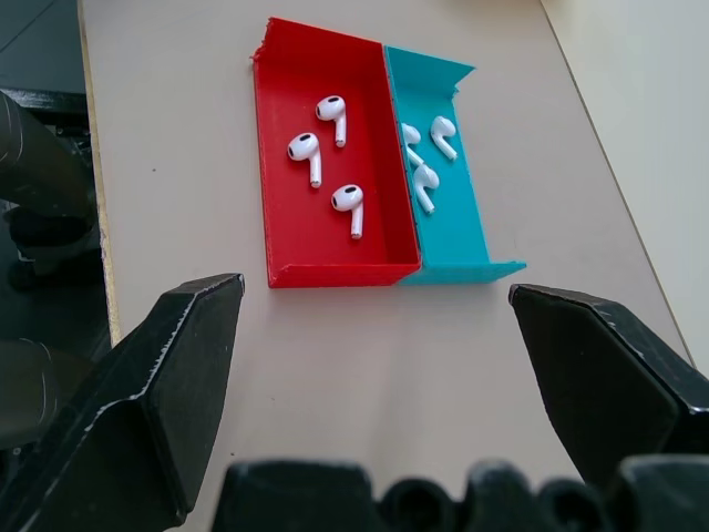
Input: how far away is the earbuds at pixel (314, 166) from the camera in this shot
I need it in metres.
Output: 0.256 m.
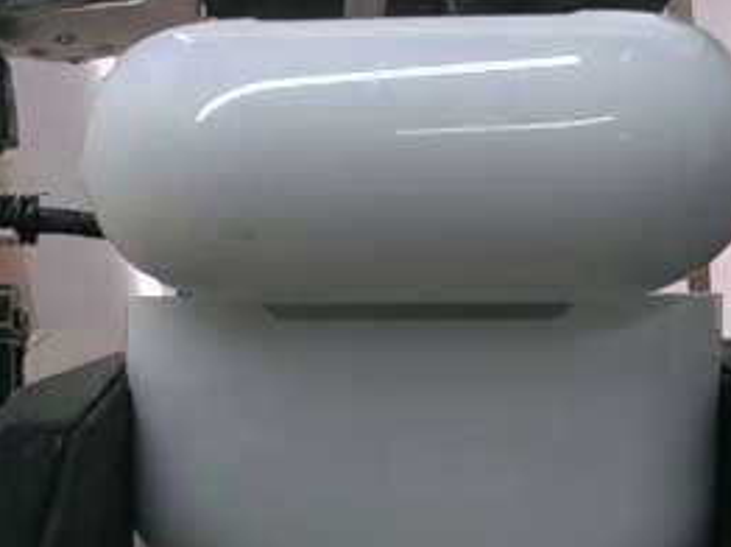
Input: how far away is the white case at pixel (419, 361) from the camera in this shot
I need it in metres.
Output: 0.088 m.
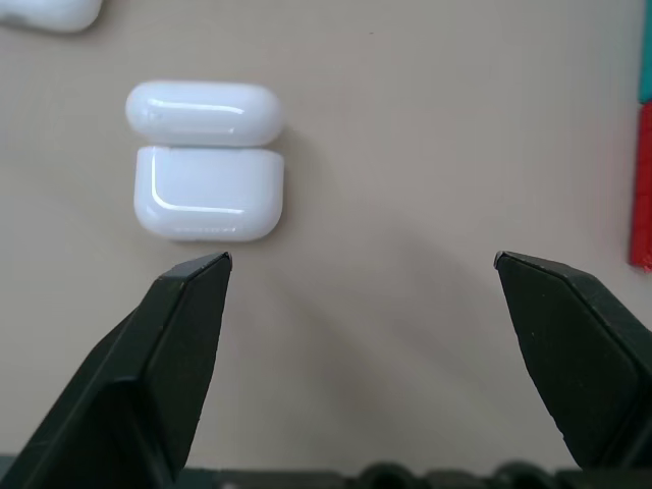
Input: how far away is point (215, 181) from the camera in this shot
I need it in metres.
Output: 0.129 m.
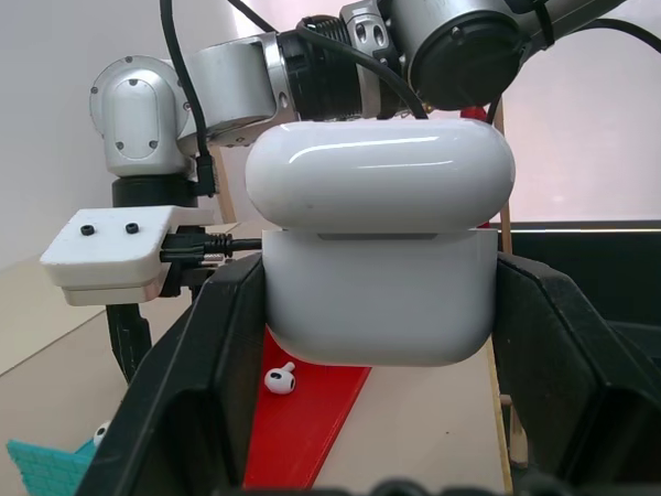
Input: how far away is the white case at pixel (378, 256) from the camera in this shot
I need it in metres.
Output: 0.087 m.
